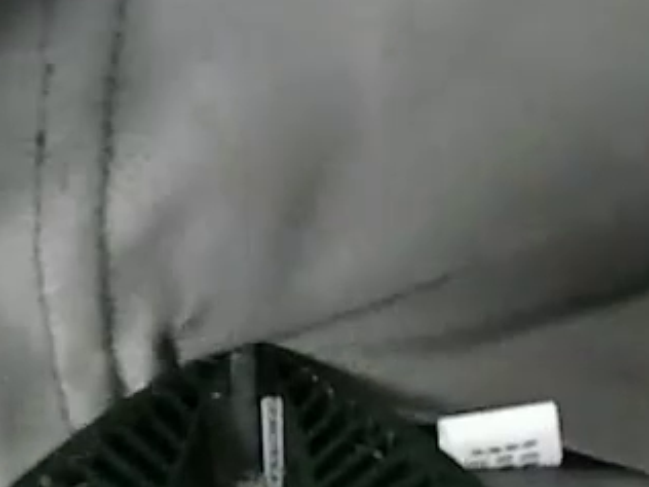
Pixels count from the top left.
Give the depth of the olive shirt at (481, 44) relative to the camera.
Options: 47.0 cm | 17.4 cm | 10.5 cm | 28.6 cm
10.5 cm
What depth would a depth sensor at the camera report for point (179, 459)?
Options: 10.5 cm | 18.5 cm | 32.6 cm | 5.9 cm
10.5 cm
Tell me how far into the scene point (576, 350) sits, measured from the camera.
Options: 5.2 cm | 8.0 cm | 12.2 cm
12.2 cm
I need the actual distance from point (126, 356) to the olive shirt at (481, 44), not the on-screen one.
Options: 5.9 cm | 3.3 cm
5.9 cm
